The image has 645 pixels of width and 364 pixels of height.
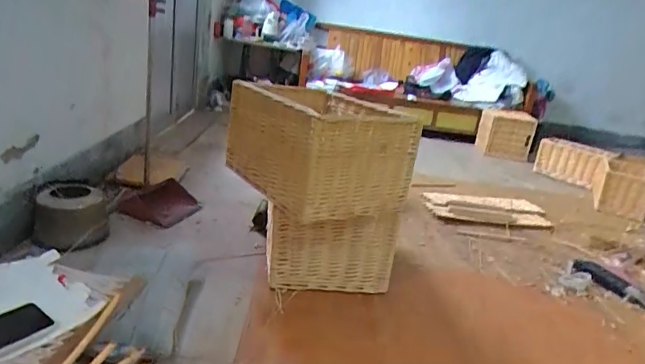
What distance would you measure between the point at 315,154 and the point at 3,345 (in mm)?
691

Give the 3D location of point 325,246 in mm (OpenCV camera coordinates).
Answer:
(8, 182, 1320)

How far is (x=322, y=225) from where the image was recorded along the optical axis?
1228 millimetres

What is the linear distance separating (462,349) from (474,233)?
28.29 inches

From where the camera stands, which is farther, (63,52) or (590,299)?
(590,299)

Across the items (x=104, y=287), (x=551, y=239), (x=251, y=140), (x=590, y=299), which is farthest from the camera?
(x=551, y=239)

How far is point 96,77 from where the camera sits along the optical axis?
139.4 cm

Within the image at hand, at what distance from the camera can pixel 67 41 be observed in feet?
4.40

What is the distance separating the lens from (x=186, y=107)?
1999 mm

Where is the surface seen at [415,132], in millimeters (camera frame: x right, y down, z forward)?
(261, -139, 1317)

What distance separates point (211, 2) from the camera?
5.853ft

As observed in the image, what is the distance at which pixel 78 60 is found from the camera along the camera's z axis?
1.36 metres

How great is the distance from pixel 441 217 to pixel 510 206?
450 mm

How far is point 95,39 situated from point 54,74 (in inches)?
7.22

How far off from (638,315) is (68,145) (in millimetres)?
1883

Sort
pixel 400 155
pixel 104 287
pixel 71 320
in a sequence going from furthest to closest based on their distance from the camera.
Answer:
pixel 400 155
pixel 104 287
pixel 71 320

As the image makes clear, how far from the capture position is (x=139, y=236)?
140.2 cm

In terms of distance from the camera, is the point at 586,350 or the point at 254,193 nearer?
the point at 586,350

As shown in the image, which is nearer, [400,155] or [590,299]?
[400,155]

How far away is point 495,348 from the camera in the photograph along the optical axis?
1.34 meters

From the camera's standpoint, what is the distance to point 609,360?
51.13 inches

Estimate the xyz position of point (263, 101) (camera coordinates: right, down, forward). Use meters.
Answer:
(-0.142, -0.192, 1.128)

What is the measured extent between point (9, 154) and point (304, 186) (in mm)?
751
